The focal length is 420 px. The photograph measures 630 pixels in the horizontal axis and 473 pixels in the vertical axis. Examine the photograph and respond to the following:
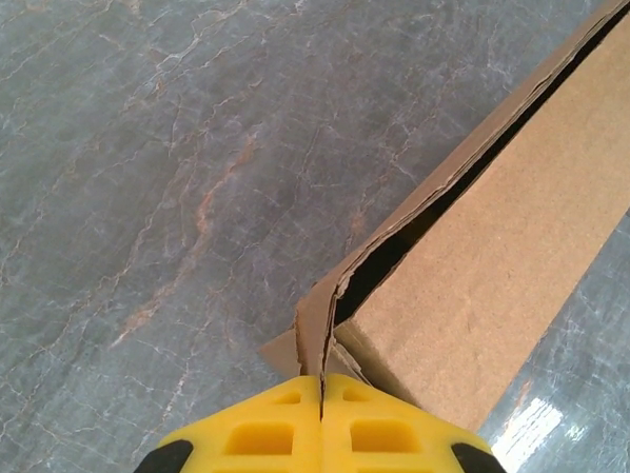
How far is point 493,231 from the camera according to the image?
0.150 metres

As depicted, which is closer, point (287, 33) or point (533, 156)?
point (533, 156)

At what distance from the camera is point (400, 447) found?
0.071m

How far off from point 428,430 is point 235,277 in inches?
9.13

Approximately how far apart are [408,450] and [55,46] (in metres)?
0.382

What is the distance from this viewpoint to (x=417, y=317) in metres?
0.131

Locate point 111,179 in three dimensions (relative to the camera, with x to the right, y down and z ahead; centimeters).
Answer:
(-14.6, -4.1, 29.6)

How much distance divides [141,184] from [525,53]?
36.4cm

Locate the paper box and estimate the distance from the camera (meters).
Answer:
[510,243], 0.153 meters

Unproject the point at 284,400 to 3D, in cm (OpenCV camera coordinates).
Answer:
(-0.6, 3.1, 7.8)

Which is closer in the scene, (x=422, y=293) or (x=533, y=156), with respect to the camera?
(x=422, y=293)

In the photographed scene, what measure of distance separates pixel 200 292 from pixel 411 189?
0.178 metres

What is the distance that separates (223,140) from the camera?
31.8 centimetres

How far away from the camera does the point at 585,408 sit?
29.3 centimetres

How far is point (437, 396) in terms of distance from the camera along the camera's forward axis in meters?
0.130

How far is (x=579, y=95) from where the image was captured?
0.571 ft

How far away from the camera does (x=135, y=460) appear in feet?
0.800

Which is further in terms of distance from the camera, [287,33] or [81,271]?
[287,33]
